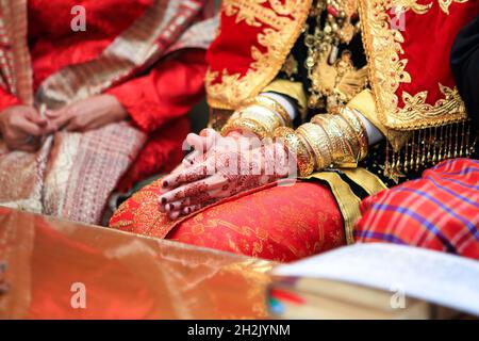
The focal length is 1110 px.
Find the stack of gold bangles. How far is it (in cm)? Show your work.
Location: (327, 141)
Opposite edges: (287, 148), (366, 133)
Apparent size = sqrt((366 - 287)^2 + (148 - 133)^2) = 80 px
Physical size ≈ 10.5 cm
Depth = focal length * physical size / apparent size = 1110 * 10.5 / 80 = 145.7 cm
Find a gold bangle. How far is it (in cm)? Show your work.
Location: (357, 129)
Opposite edges: (345, 106), (366, 156)
Apparent size = sqrt((366 - 345)^2 + (156 - 106)^2) = 54 px
Physical size ≈ 7.2 cm
Depth = focal length * physical size / apparent size = 1110 * 7.2 / 54 = 148.0 cm
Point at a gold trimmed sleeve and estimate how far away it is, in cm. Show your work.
Location: (374, 118)
Opposite edges: (356, 95), (402, 145)
Apparent size = sqrt((402 - 356)^2 + (145 - 95)^2) = 68 px
Physical size ≈ 9.1 cm
Depth = focal length * physical size / apparent size = 1110 * 9.1 / 68 = 148.5 cm
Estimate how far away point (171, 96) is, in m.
1.94
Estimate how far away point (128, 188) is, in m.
1.90
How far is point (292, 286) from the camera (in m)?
1.03
